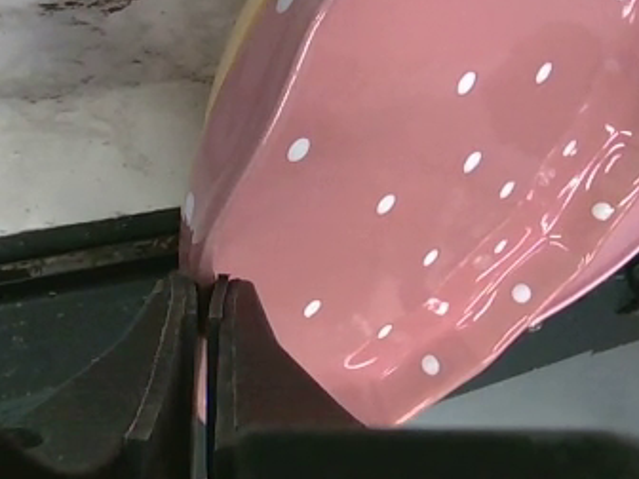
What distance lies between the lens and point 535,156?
0.769 ft

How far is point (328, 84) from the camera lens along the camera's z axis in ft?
0.493

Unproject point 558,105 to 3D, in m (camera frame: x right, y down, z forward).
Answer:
(0.069, -0.040, 0.224)

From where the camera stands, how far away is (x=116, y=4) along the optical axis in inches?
6.89

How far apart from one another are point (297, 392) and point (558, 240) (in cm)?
19.2

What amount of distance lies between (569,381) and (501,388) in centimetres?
6.4

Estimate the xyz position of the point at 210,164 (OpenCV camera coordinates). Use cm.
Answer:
(-2.0, -1.4, 13.6)

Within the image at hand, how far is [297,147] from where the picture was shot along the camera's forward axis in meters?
0.154

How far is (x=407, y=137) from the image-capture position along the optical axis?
0.601 ft

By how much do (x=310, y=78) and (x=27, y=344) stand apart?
14.2cm

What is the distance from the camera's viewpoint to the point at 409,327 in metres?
0.245

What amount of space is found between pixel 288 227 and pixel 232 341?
6.7 cm

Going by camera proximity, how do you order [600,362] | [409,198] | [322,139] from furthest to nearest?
1. [600,362]
2. [409,198]
3. [322,139]

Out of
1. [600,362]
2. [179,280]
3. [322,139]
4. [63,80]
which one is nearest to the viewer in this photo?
[179,280]

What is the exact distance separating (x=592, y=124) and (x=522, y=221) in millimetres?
37

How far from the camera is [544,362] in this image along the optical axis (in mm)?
421

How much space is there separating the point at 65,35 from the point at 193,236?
0.073 meters

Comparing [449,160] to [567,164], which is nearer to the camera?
[449,160]

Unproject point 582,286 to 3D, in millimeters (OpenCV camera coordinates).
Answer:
(92, 16, 274)

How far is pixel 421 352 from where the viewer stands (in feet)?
0.833

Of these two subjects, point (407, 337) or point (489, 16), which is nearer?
point (489, 16)

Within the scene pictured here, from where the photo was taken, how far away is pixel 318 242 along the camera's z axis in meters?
0.183

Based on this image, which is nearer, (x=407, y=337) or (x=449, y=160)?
(x=449, y=160)
